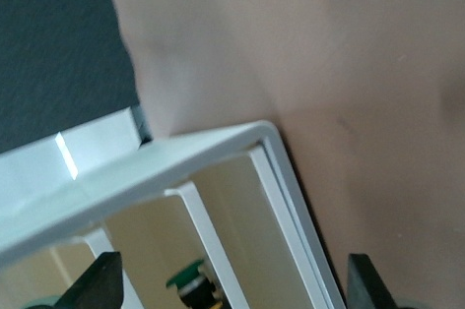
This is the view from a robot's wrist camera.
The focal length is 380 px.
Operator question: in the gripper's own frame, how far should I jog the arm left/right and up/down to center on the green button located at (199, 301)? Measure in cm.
4.2 centimetres left / 10.1 centimetres down

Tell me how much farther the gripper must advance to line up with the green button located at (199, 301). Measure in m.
0.157 metres

